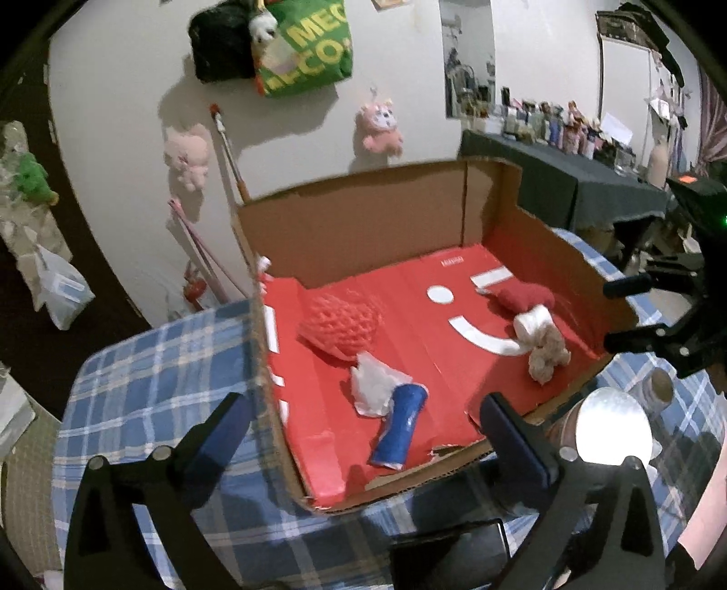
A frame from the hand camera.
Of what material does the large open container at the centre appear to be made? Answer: Cardboard
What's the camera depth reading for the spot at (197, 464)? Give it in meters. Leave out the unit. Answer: 0.062
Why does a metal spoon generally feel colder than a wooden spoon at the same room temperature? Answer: Metal conducts heat away from the hand more rapidly than wood does.
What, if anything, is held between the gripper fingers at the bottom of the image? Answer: Nothing
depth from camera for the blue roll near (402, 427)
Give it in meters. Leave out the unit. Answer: 0.204
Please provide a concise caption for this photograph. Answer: An open box with a red interior holds several small items on a checked cloth, with black gripper fingers in the foreground.
